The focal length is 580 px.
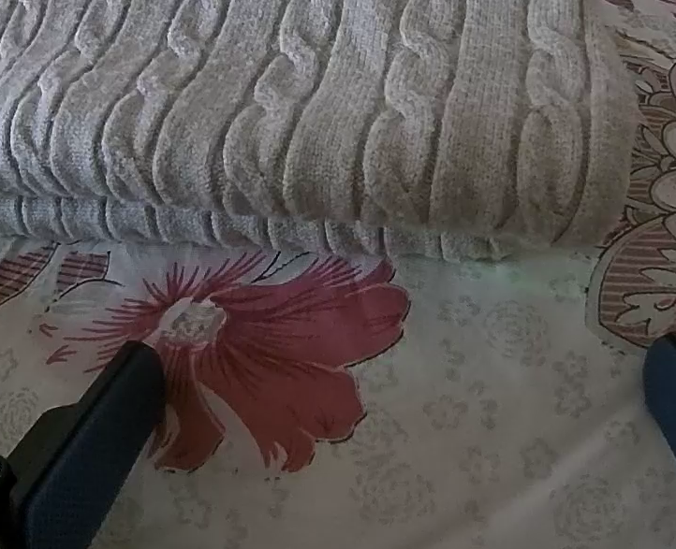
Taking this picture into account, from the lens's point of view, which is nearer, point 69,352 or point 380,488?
point 380,488

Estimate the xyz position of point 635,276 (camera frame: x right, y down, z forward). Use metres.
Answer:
(0.069, 0.002, 0.124)

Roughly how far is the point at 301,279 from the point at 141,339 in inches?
1.60

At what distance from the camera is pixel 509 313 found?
124 millimetres

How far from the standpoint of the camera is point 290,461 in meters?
0.114

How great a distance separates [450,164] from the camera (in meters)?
0.100

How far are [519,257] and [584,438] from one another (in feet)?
0.147

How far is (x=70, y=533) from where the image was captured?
0.249ft

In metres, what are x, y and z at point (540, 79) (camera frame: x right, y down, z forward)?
(0.039, -0.037, 0.103)

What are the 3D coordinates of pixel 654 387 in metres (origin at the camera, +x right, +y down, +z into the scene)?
(0.063, 0.025, 0.104)

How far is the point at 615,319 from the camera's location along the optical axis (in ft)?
0.392

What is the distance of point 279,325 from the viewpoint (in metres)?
0.129

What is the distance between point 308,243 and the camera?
0.136m

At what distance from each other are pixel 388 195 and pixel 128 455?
69mm

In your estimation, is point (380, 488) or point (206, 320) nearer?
point (380, 488)

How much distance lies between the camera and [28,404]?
0.124 meters

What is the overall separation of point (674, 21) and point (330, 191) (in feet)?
0.508

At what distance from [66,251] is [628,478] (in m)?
0.145

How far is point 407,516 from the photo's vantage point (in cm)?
10.5

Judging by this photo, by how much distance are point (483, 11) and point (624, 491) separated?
0.106m

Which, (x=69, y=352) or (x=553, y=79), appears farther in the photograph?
(x=69, y=352)
